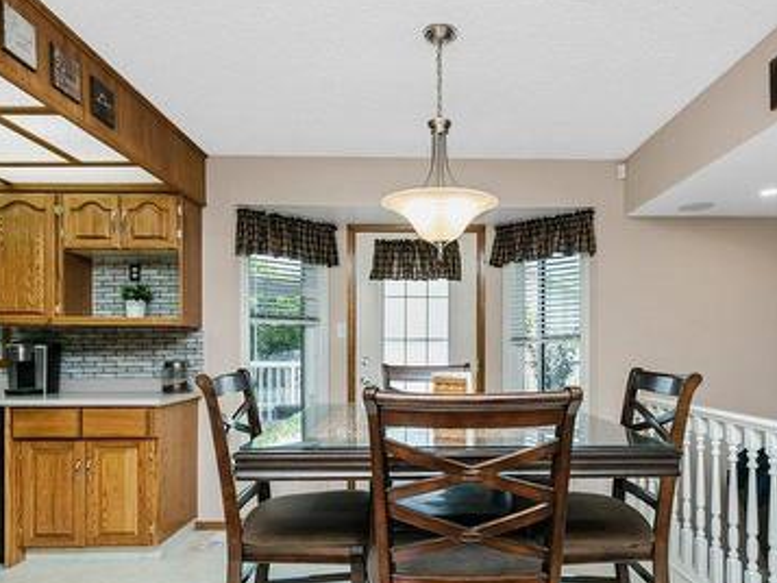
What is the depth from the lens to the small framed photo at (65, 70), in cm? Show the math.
Edge pixels: (50, 45), (79, 103)
Physical size parallel to the image plane ≈ 24.4 cm
Size in pixels = √((79 − 50)² + (103 − 45)²) = 65 px
Focal length ≈ 600 px
Depth = focal length × physical size ÷ size in pixels = 600 × 24.4 ÷ 65 = 225.2 cm
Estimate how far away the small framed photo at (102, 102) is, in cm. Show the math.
Edge pixels: (92, 76), (114, 129)
Physical size parallel to the image plane ≈ 24.1 cm
Size in pixels = √((114 − 92)² + (129 − 76)²) = 57 px
Depth = focal length × physical size ÷ size in pixels = 600 × 24.1 ÷ 57 = 253.7 cm
